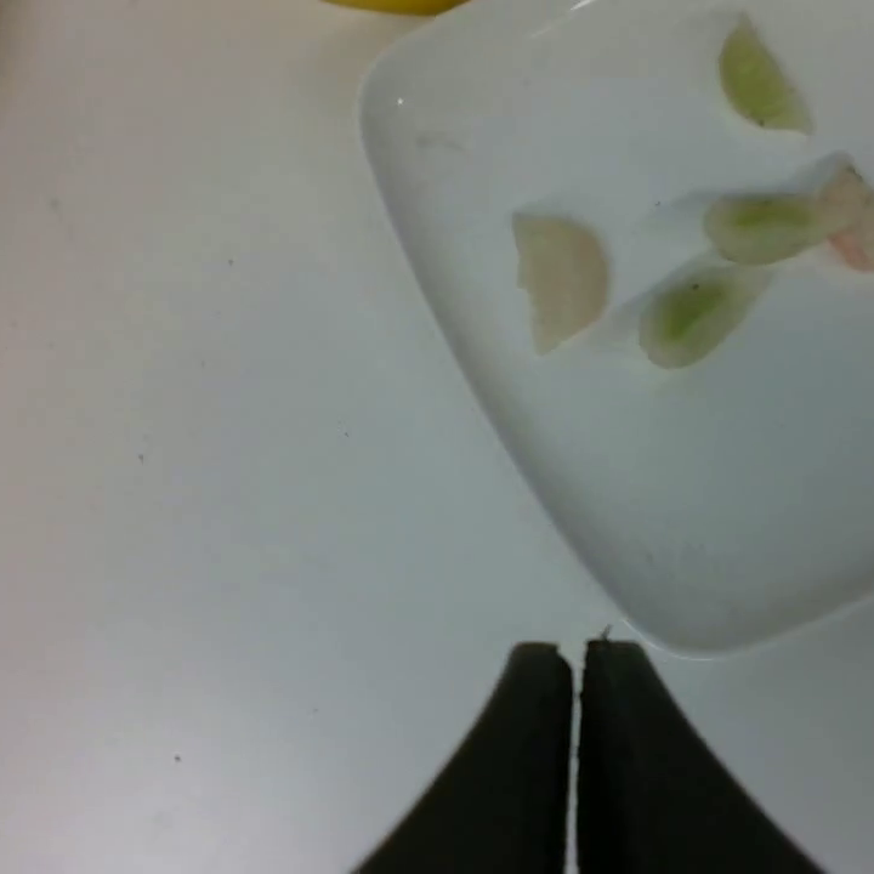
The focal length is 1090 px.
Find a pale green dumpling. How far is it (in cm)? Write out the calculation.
Location: (764, 98)
Endpoints: (731, 104), (781, 70)
Size in the image = √((781 - 731)² + (104 - 70)²) = 60 px
Actual size ≈ 2.3 cm
Distance = focal length × actual size / size in the image = 1090 × 2.3 / 60 = 41.8 cm
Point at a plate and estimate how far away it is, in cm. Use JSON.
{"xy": [764, 481], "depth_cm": 36.9}
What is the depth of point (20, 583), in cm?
33.8
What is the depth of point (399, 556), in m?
0.35
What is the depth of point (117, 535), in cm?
34.4
